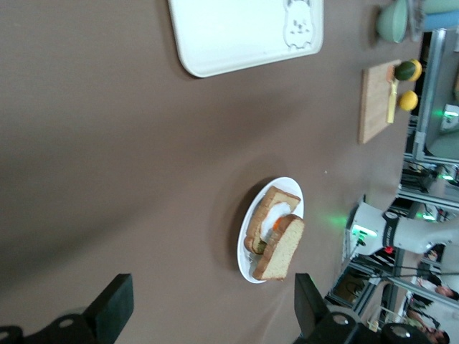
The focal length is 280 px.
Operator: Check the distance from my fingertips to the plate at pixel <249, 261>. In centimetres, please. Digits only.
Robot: 40.2
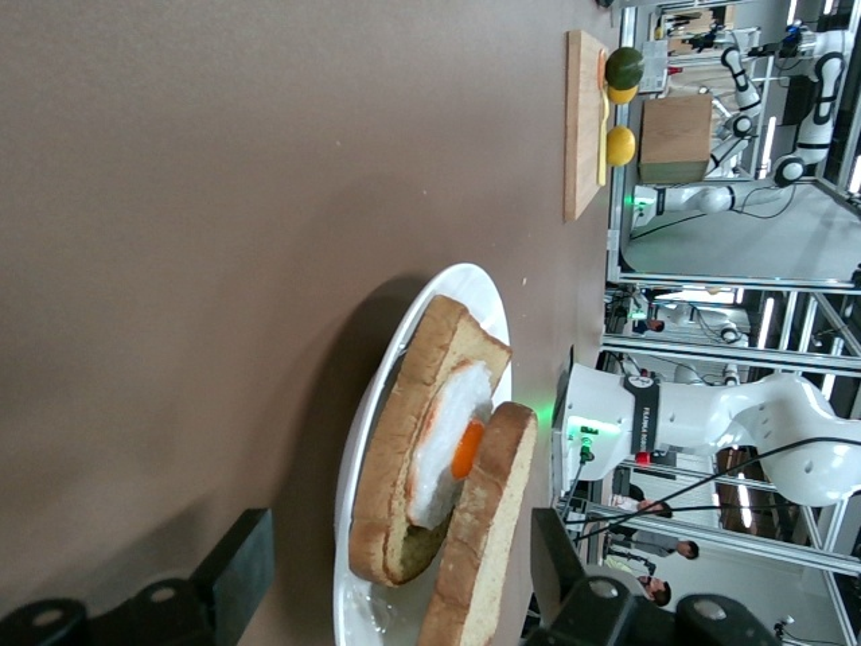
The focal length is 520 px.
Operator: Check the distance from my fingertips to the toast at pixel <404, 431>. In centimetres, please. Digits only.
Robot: 6.8
